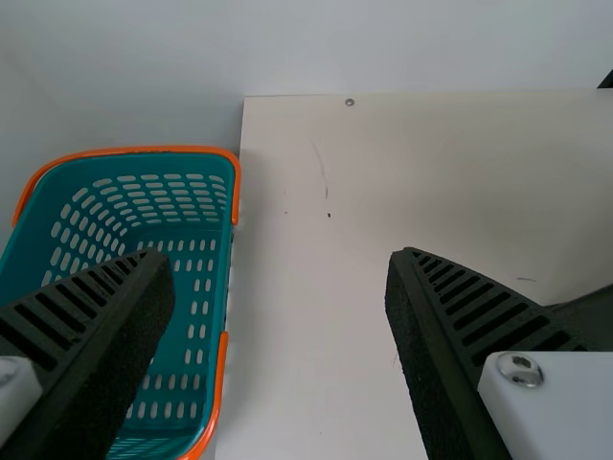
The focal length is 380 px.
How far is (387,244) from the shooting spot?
472 mm

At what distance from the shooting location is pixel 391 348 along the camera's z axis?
1.366 feet

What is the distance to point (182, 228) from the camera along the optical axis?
1.978 ft

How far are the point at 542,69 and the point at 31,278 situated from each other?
2.387ft

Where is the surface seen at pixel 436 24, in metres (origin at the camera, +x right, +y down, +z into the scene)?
(0.170, -0.262, 0.486)

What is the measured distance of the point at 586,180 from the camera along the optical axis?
1.664ft

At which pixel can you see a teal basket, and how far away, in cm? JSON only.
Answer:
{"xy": [204, 287], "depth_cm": 56.3}

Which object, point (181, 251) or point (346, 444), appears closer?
point (346, 444)

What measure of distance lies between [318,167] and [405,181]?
4.79 inches

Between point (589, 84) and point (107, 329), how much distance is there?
0.734 m

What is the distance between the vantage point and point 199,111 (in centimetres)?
60.4

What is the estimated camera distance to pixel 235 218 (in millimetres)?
426

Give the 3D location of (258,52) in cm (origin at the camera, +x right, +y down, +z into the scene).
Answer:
(-6.7, -23.7, 51.4)

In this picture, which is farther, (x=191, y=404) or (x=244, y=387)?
(x=191, y=404)

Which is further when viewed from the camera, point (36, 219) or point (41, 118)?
point (41, 118)

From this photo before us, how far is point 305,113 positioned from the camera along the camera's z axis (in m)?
0.568

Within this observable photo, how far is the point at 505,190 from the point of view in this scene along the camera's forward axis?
50.3 cm

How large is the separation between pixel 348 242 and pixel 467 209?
16.7 centimetres
